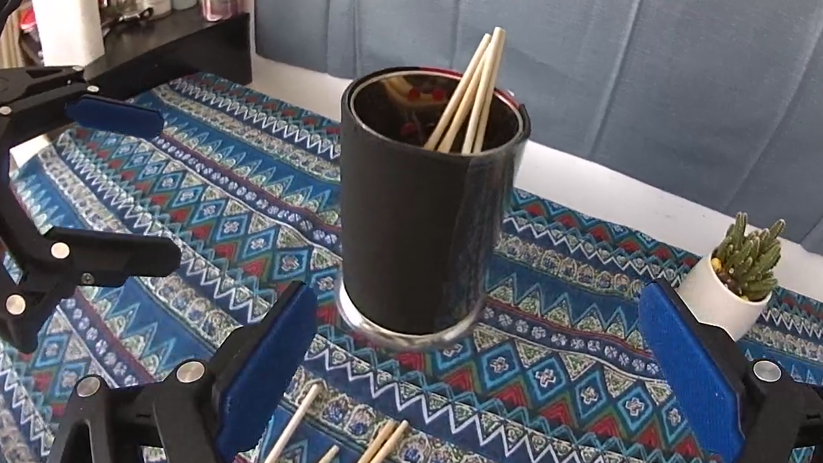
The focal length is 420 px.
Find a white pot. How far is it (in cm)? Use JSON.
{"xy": [709, 298], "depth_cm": 28.3}
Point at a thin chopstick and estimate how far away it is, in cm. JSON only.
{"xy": [397, 435], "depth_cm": 21.6}
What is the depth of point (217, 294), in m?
0.270
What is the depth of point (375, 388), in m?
0.241
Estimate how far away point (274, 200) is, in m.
0.369
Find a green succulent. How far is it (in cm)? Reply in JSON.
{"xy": [746, 258], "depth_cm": 27.2}
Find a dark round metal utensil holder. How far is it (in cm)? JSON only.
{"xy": [419, 212], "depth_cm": 20.9}
